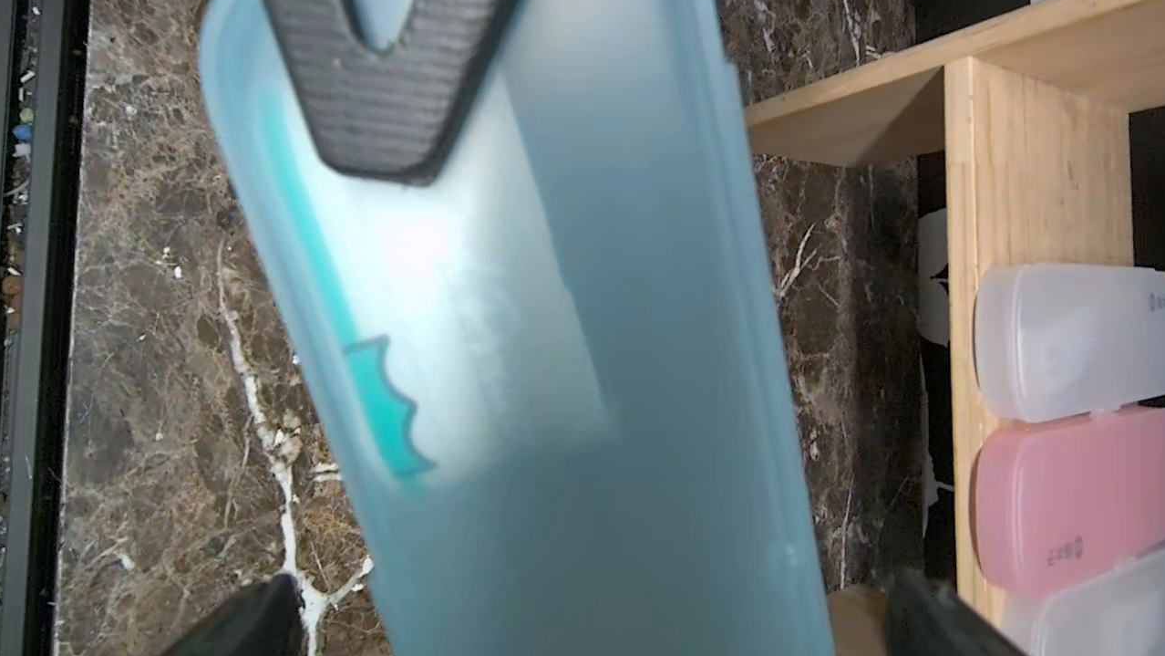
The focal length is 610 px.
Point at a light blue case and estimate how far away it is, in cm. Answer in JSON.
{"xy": [530, 315], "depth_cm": 9.4}
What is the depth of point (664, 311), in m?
0.095
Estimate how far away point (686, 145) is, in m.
0.092
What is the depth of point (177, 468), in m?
0.316
